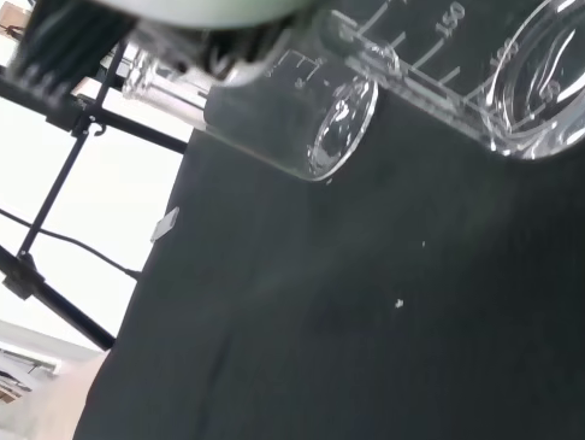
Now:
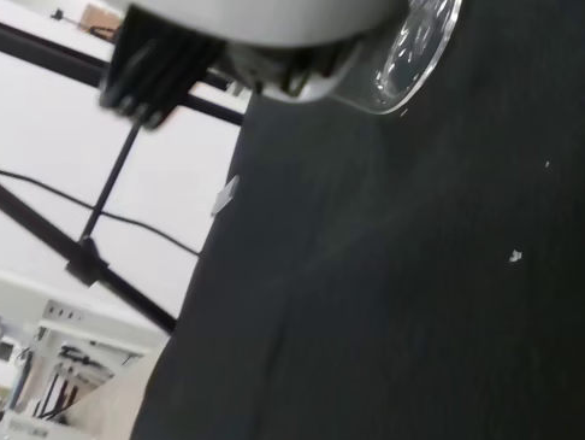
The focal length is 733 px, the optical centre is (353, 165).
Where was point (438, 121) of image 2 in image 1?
[354, 195]
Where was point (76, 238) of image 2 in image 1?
[14, 253]
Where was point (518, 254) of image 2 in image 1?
[400, 302]
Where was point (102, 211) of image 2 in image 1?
[41, 229]
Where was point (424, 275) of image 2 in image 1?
[338, 312]
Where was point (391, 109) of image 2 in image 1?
[319, 177]
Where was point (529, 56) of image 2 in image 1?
[418, 160]
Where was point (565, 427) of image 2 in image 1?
[418, 415]
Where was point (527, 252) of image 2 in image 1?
[406, 302]
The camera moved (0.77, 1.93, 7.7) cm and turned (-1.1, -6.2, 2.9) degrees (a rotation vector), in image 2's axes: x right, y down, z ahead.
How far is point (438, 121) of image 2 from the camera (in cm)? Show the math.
Match in image 1: (354, 195)
Lens distortion: small
Without the rotation = (354, 195) rotated by (1.1, 6.2, -2.9) degrees = (435, 179)
Disparity in y = 179 − 121 = 58 px
Pixels from centre = 179 − 165 = 14 px
Depth = (focal length × move down − pixels from centre × move ahead) ÷ disparity = (733 × 1.93 − 14 × 7.7) ÷ 58 = (1414.69 − 107.8) ÷ 58 = 1306.89 ÷ 58 = 22.5 cm
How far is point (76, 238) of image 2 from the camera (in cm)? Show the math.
Match in image 1: (14, 253)
Lens distortion: small
Without the rotation = (14, 253) rotated by (1.1, 6.2, -2.9) degrees = (111, 250)
Disparity in x = 111 − 76 = 35 px
Pixels from centre = 111 − 353 = -242 px
Depth = (focal length × move right − pixels from centre × move ahead) ÷ disparity = (733 × 0.77 − (-242) × 7.7) ÷ 35 = (564.41 − (-1863.4)) ÷ 35 = 2427.81 ÷ 35 = 69.4 cm
